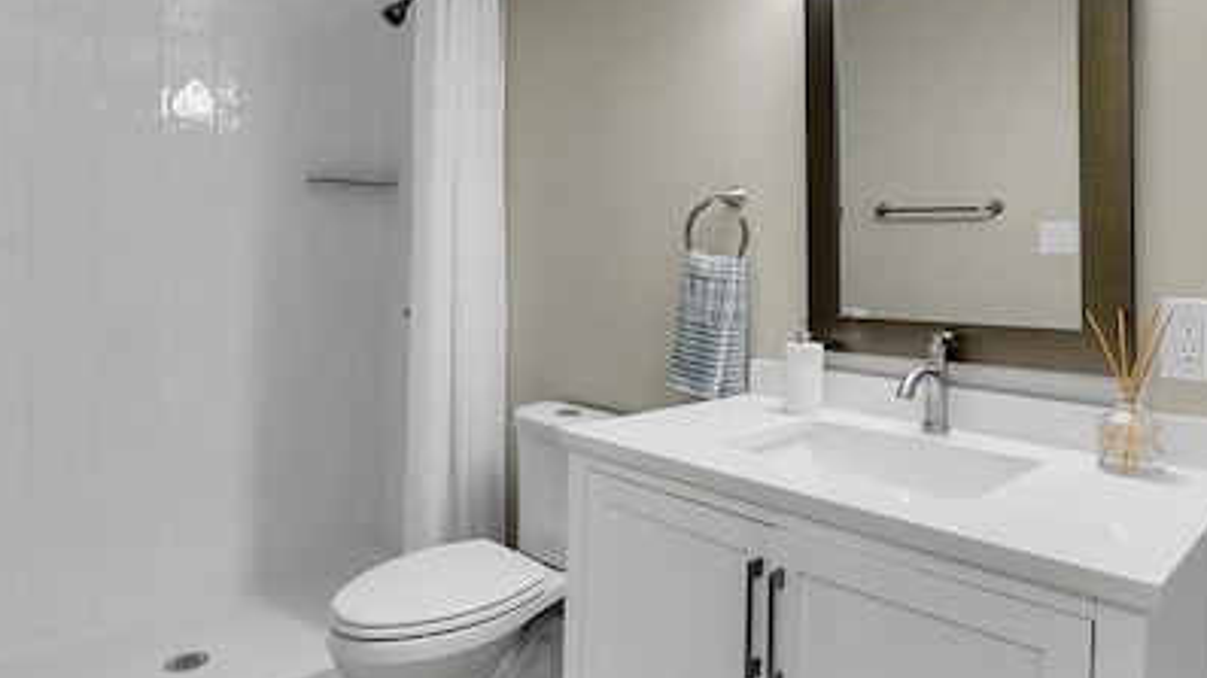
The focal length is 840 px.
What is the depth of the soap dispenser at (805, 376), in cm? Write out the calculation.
Endpoints: (805, 324), (805, 417)
True size ≈ 18.2 cm
Size in the image = 417 - 324 = 93 px
Depth = focal length * true size / size in the image = 840 * 18.2 / 93 = 164.4 cm
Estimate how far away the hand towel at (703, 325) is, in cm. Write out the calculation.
Endpoints: (709, 252), (708, 401)
True size ≈ 32.7 cm
Size in the image = sqrt((709 - 708)^2 + (401 - 252)^2) = 149 px
Depth = focal length * true size / size in the image = 840 * 32.7 / 149 = 184.3 cm
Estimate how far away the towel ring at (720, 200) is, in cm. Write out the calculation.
Endpoints: (737, 187), (737, 256)
True size ≈ 15.9 cm
Size in the image = 256 - 187 = 69 px
Depth = focal length * true size / size in the image = 840 * 15.9 / 69 = 193.6 cm
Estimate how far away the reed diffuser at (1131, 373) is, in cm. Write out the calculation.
Endpoints: (1126, 309), (1133, 474)
True size ≈ 24.9 cm
Size in the image = sqrt((1133 - 1126)^2 + (474 - 309)^2) = 165 px
Depth = focal length * true size / size in the image = 840 * 24.9 / 165 = 126.8 cm
